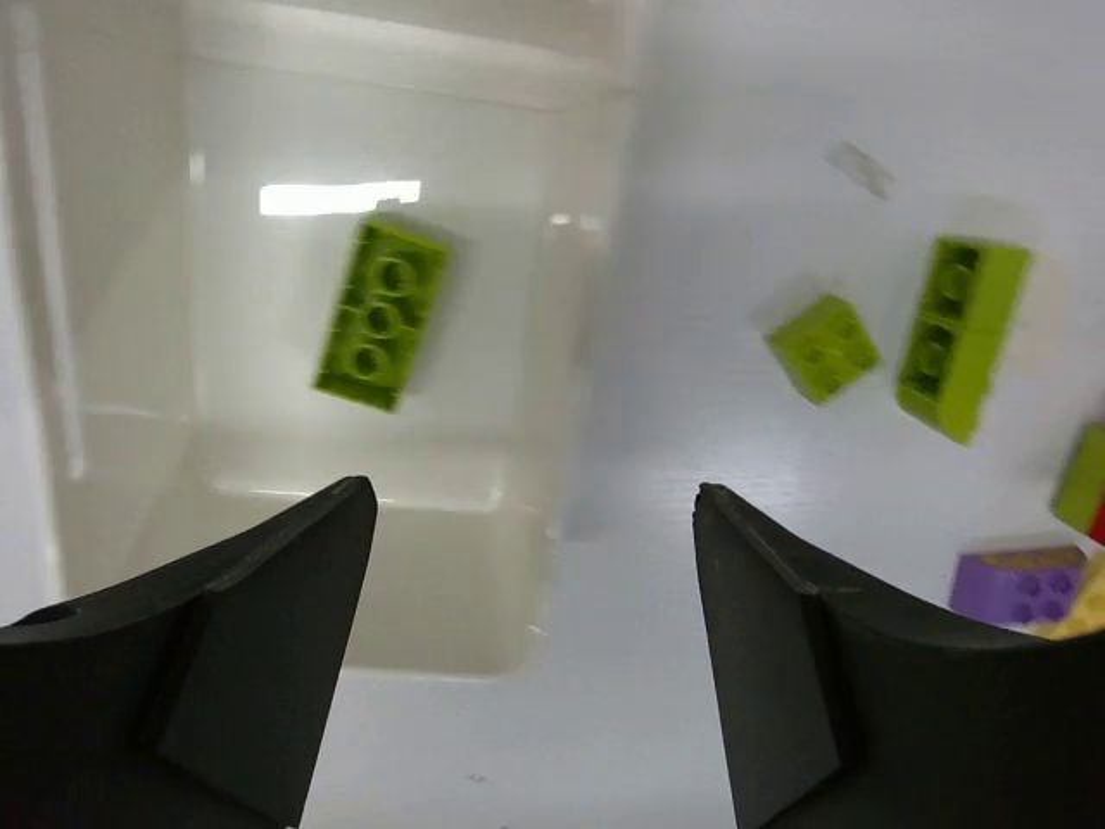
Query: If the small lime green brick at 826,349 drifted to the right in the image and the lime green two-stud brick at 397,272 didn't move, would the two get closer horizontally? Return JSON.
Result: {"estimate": "no"}
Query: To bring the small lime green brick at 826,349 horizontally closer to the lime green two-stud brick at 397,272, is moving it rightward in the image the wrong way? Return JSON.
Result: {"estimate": "yes"}
